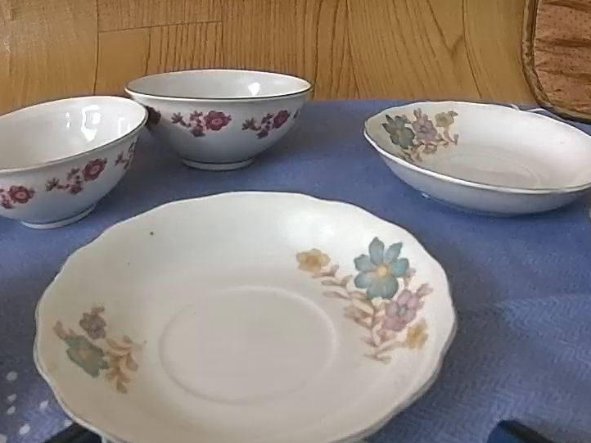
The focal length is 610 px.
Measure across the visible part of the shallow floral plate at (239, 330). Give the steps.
Physical size: about 11.2 cm
Edges: (37, 329), (453, 329)
Size in the image = 453 - 37 = 416 px
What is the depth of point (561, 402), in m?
0.160
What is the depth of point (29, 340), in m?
0.185
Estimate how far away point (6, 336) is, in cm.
18.6
